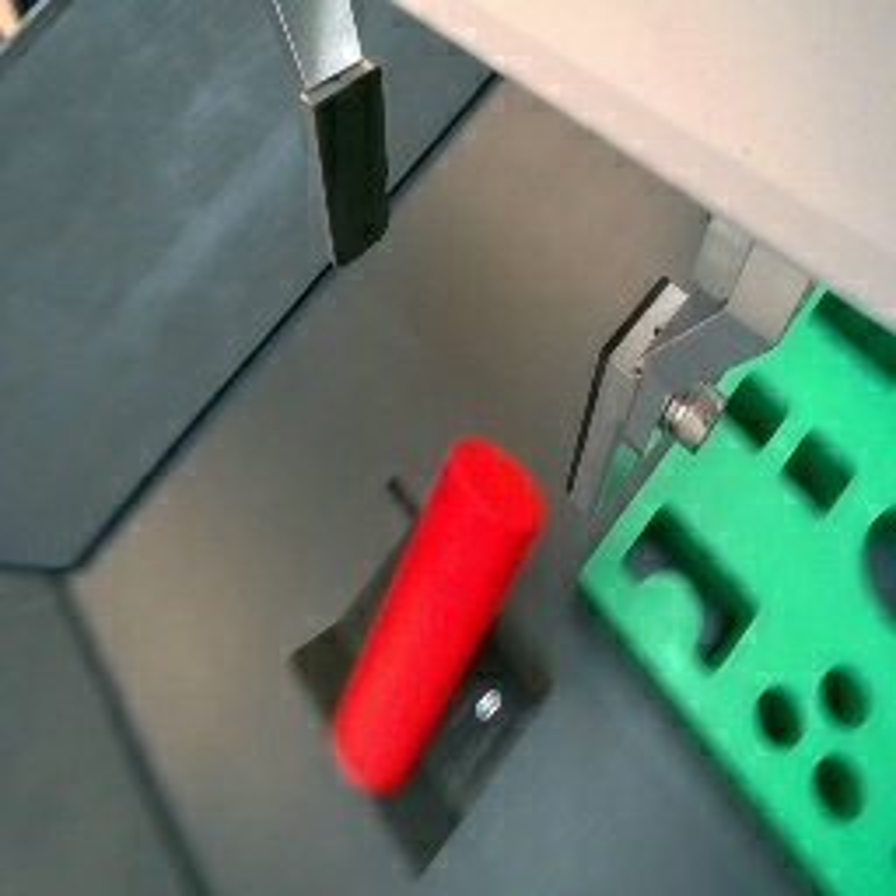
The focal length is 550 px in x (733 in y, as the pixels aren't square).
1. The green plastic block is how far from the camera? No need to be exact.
29 centimetres.
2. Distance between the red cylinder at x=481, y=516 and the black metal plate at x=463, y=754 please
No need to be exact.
15 centimetres.
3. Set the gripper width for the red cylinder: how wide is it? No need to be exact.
5 centimetres.
